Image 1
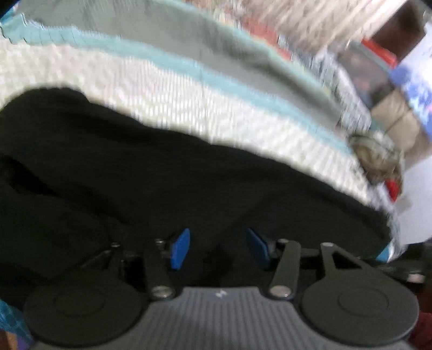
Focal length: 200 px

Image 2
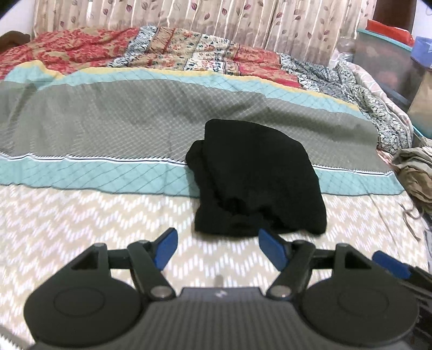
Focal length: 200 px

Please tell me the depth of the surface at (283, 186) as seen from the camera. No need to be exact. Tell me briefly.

Estimated at 29 cm.

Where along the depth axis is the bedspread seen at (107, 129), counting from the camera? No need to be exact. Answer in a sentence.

The bedspread seen at (107, 129) sits about 39 cm away.

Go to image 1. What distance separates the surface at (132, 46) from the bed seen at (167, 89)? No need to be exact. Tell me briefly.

Around 16 cm.

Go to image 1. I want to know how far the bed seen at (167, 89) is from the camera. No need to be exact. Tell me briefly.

Looks like 27 cm.

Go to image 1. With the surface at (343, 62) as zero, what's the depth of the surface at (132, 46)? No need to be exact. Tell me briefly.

Just about -76 cm.

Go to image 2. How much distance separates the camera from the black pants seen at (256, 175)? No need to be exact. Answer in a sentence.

It's roughly 28 cm from the lens.

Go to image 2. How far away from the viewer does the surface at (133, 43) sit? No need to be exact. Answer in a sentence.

It's about 59 cm away.

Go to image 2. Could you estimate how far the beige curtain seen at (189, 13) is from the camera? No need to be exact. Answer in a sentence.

The depth is 75 cm.

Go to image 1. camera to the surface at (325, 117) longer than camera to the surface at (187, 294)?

Yes.

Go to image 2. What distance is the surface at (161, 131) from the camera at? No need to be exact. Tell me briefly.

42 cm.

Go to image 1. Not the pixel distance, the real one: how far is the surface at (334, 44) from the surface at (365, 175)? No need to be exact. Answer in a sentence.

They're about 113 cm apart.

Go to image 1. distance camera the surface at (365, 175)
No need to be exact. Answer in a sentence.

That's 63 cm.

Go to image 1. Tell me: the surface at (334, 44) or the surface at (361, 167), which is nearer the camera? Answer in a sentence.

The surface at (361, 167) is the nearer one.

